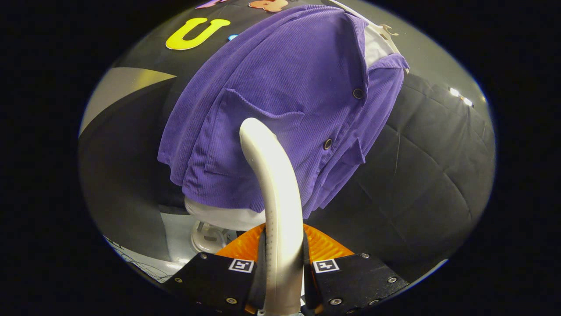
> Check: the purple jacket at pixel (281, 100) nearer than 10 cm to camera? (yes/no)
No
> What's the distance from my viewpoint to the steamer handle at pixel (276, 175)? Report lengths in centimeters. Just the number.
11.7
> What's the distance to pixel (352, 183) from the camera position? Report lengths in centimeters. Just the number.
65.3
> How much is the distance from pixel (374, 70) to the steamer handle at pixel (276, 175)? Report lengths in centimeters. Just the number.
27.7
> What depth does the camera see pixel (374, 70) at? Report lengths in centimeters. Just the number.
17.1
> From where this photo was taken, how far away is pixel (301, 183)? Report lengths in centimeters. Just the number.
25.1
